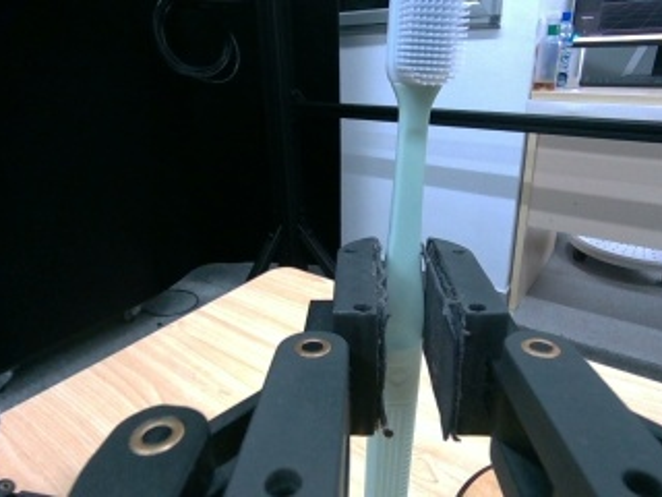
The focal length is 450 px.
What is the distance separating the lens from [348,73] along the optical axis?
1603 millimetres

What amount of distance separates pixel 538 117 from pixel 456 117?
8.33 inches

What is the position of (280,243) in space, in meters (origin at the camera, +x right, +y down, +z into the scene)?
(-0.177, -0.019, 1.632)

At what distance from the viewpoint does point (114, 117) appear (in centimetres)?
122.5

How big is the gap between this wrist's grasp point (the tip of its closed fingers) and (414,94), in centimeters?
4.3

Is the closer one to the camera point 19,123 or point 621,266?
point 19,123

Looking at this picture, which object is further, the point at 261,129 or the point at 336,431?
the point at 261,129

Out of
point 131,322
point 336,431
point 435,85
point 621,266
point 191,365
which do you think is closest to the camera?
point 336,431

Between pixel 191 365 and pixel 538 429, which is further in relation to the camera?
pixel 191 365

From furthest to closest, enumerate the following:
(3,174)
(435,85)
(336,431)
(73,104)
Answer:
1. (73,104)
2. (3,174)
3. (435,85)
4. (336,431)

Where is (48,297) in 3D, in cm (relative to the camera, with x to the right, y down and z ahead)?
(-71.8, 12.4, 119.8)

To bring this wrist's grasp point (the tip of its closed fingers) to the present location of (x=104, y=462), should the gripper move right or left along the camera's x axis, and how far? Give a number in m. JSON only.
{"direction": "left", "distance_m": 0.043}

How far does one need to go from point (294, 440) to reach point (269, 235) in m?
1.67

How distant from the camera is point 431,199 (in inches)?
62.76

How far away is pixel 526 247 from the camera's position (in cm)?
152.8

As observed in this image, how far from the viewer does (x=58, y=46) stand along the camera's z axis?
109.2cm

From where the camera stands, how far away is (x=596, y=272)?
1.84 meters

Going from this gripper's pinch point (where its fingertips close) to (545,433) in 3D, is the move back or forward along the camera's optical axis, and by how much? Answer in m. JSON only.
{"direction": "back", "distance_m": 0.056}

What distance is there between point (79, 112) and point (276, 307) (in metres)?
0.95

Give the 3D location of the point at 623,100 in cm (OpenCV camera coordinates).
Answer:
(75.6, -38.2, 110.1)

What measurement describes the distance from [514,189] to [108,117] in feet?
3.92

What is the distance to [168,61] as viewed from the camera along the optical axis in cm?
130.4

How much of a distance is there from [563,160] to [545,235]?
0.52m

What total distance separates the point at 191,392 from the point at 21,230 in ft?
3.17

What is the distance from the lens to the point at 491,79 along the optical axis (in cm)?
126.9

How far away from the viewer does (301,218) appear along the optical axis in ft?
5.26

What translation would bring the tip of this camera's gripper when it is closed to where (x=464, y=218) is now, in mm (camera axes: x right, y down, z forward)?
(452, -112, 1436)
